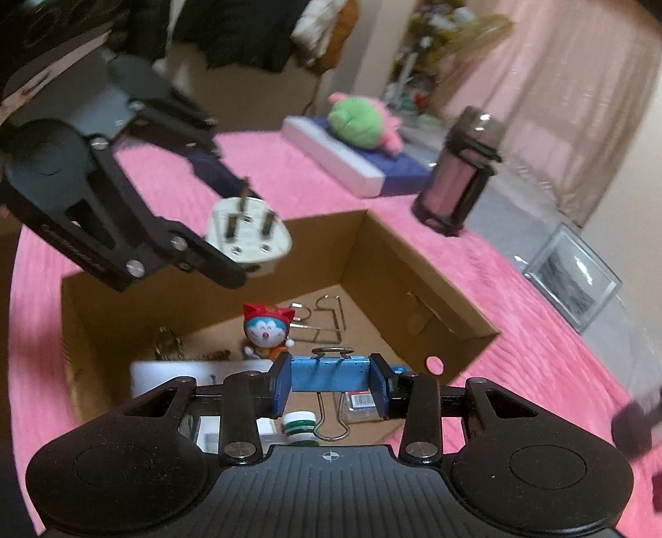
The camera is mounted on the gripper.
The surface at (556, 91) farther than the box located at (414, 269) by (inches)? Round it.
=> about 36 inches
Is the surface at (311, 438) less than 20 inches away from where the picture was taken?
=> yes
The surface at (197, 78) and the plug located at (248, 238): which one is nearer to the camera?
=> the plug located at (248, 238)
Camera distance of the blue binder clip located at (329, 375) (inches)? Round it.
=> about 5 inches
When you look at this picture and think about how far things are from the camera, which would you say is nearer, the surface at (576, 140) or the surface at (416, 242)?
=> the surface at (416, 242)
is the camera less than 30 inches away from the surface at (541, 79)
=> no
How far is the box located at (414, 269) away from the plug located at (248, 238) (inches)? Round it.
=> about 8 inches
